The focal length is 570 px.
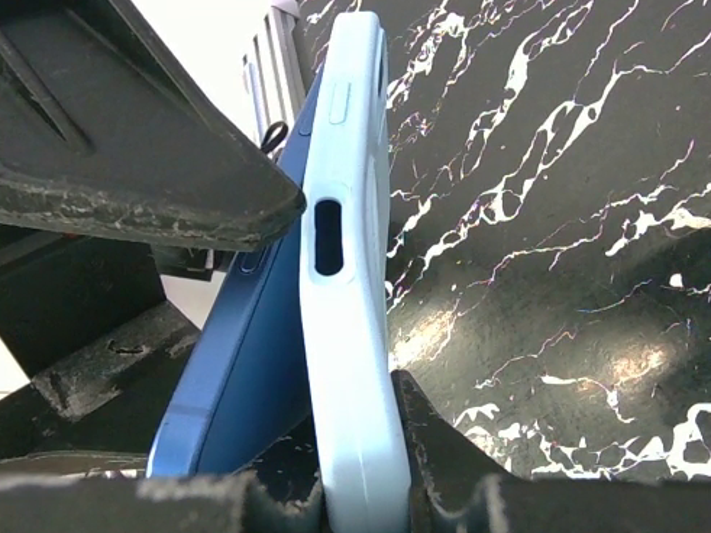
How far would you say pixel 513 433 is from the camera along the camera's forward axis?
28.4cm

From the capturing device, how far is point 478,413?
1.004 ft

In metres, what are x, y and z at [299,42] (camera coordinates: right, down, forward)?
(-0.059, -0.235, 0.615)

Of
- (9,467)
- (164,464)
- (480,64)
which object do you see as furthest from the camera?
(480,64)

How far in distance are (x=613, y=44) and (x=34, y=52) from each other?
25.9 centimetres

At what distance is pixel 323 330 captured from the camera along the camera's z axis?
87mm

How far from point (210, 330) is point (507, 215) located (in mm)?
249

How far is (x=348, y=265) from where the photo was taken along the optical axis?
96 millimetres

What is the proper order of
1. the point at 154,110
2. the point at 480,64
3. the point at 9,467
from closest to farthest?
the point at 154,110
the point at 9,467
the point at 480,64

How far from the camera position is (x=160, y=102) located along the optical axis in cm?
10.6

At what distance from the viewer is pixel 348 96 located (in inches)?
5.20

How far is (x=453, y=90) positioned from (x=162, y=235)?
31.4 centimetres

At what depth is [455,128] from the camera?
0.364m

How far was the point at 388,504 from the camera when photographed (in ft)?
0.241

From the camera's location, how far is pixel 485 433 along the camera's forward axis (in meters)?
0.299

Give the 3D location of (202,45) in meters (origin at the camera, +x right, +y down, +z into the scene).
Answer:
(-0.181, -0.260, 0.693)

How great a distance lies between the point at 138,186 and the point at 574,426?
23.1cm

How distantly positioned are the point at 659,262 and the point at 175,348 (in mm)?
198

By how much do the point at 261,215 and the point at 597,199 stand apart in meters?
0.222

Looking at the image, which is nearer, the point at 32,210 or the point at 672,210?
the point at 32,210

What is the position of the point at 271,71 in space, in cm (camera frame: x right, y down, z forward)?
(-9.0, -21.0, 63.0)

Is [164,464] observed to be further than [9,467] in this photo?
No
